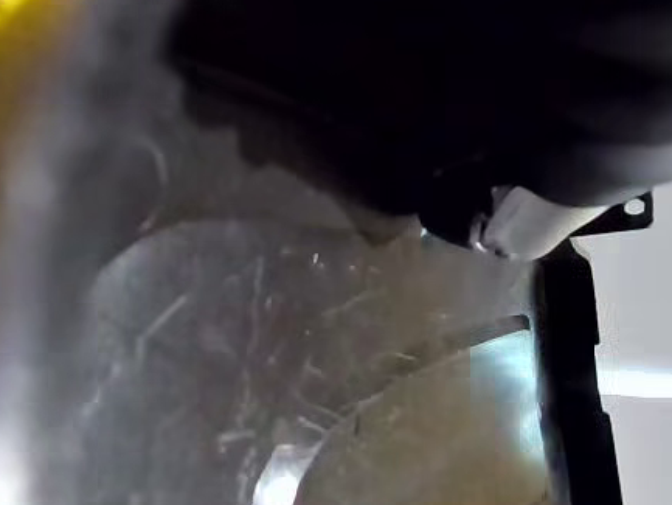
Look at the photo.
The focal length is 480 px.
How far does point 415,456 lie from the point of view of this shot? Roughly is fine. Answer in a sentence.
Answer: Point 415,456 is at a depth of 0.10 m.
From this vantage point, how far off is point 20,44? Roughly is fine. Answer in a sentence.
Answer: In this image, the depth of point 20,44 is roughly 0.06 m.
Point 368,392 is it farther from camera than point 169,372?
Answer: Yes
